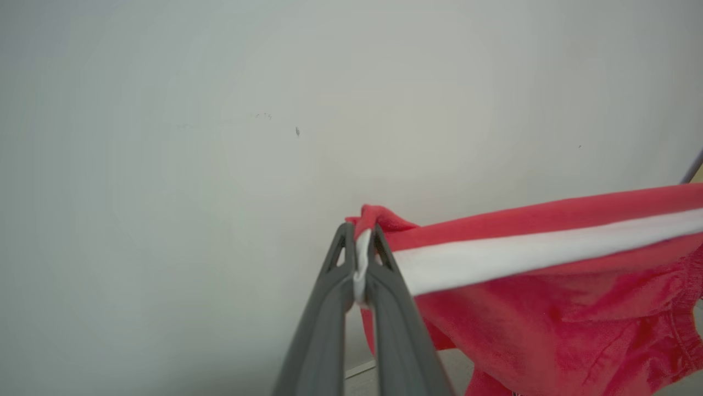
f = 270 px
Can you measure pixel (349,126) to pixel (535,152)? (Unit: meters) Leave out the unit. 0.273
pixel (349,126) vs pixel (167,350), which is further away pixel (167,350)
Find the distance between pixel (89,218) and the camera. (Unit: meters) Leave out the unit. 0.241
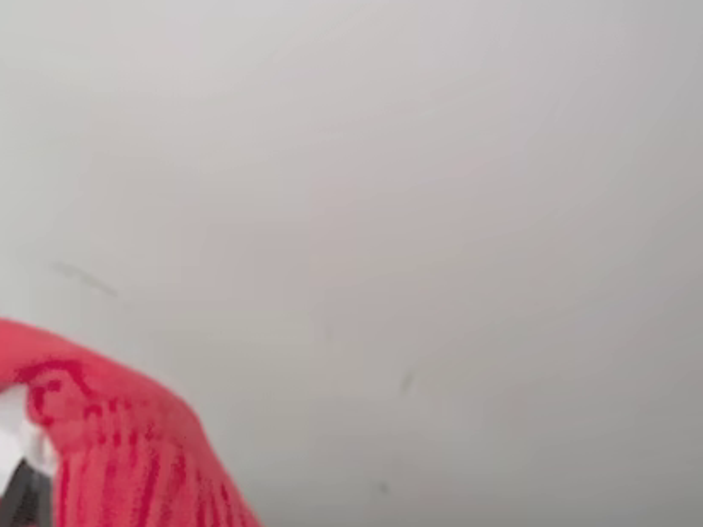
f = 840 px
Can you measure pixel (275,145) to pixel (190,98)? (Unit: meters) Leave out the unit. 0.040
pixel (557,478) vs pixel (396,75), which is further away pixel (557,478)
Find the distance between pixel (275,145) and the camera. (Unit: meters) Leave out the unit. 0.358
